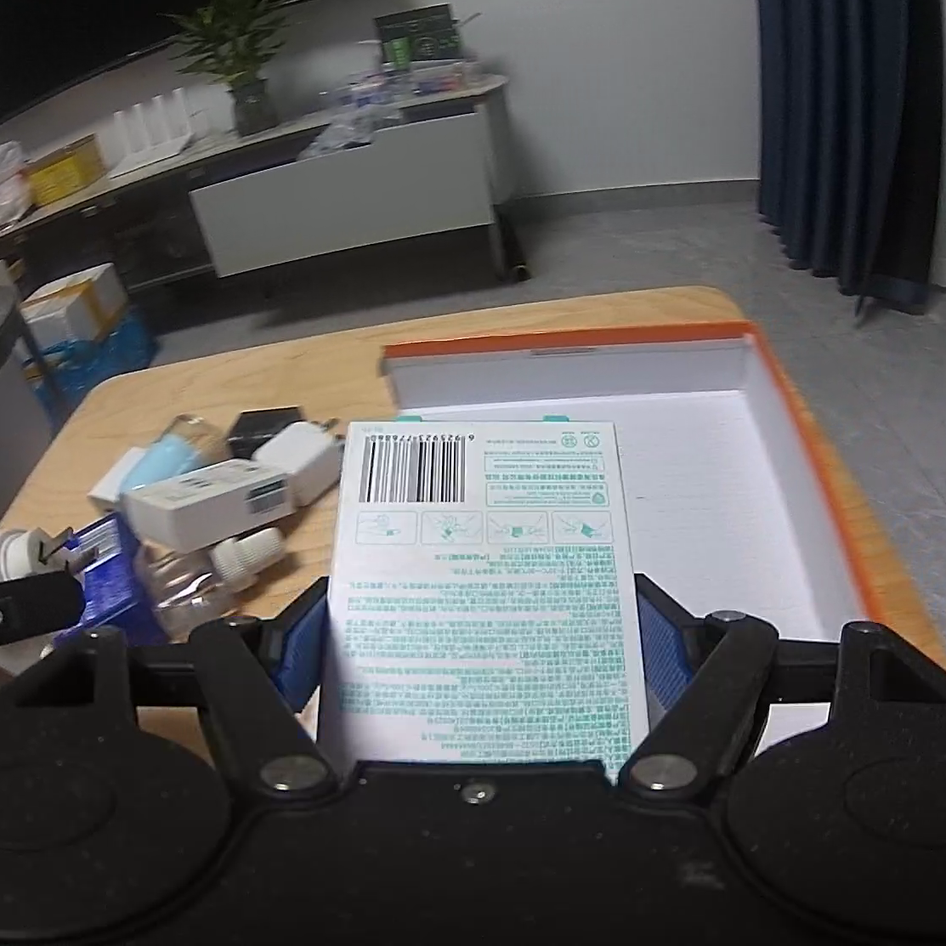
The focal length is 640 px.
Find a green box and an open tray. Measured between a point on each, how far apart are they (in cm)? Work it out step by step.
Green box: at (484, 590), depth ≈ 12.0 cm
Open tray: at (773, 437), depth ≈ 30.9 cm
Offset across the image ≈ 15.7 cm
Depth offset = 30.9 - 12.0 = 18.9 cm
Total distance = sqrt(offset across the image^2 + depth offset^2) = sqrt(15.7^2 + 18.9^2) = 24.6 cm
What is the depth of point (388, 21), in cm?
126.3
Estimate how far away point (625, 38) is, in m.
1.356
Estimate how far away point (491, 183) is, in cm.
119.9
